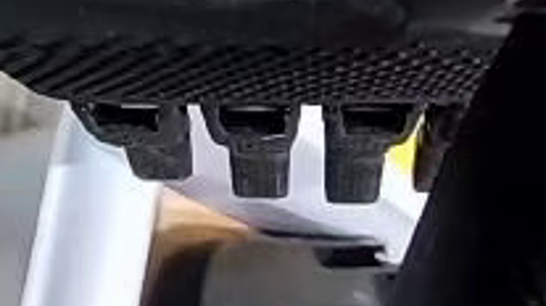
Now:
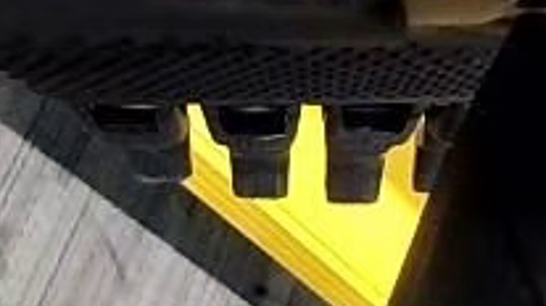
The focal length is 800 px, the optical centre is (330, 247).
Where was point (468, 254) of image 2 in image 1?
on the gripper
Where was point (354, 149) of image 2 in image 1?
on the gripper
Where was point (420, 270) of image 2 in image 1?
on the gripper
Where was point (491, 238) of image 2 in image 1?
on the gripper
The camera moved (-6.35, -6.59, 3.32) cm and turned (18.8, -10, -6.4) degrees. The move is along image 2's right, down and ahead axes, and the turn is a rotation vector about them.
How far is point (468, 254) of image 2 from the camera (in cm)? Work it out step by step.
In image 1: it moves with the camera, so can't triangulate
Depth ≈ 6.7 cm
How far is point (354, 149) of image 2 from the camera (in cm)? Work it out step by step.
In image 1: it moves with the camera, so can't triangulate
Depth ≈ 15.7 cm
